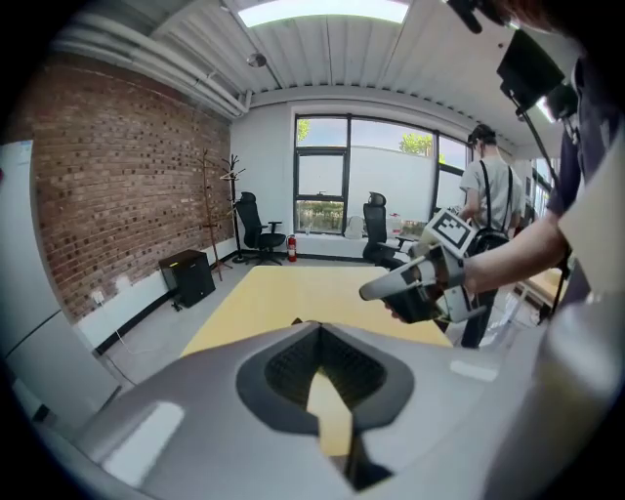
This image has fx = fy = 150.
How far does the camera sit from pixel (x=305, y=187)?
247 cm
Tell me the distance from the camera to pixel (x=240, y=262).
236 cm
Let me know the depth of pixel (x=364, y=146).
213 cm
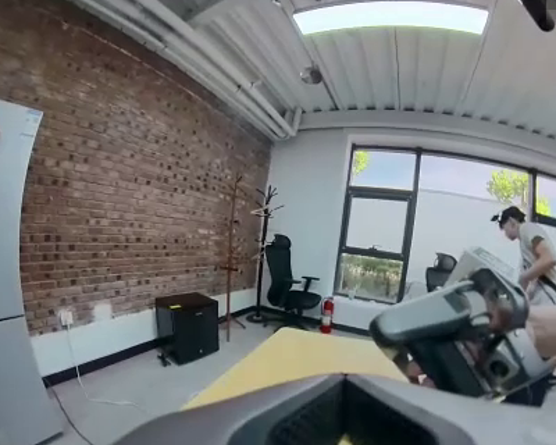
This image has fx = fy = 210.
How far does the camera sit from pixel (x=349, y=334)?
219 cm
Tell me the distance from the camera to pixel (x=167, y=306).
157 cm
Let me know the depth of pixel (x=305, y=92).
248 cm
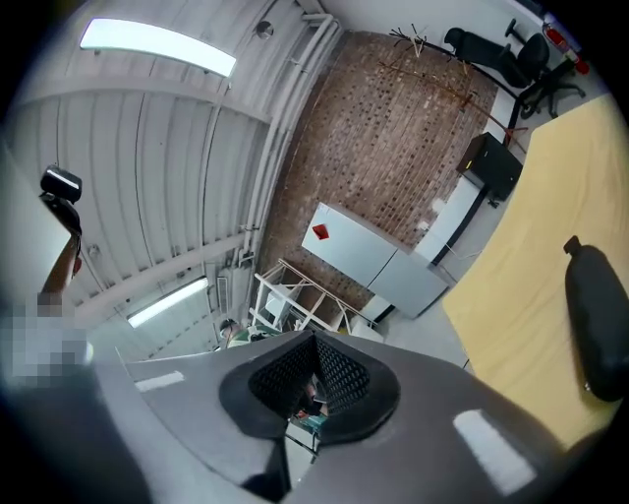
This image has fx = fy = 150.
How far does the camera sit from pixel (x=186, y=218)?
150 cm
Tell me the distance from the camera to pixel (x=305, y=292).
267 cm
Let me know the depth of pixel (x=284, y=229).
242 cm
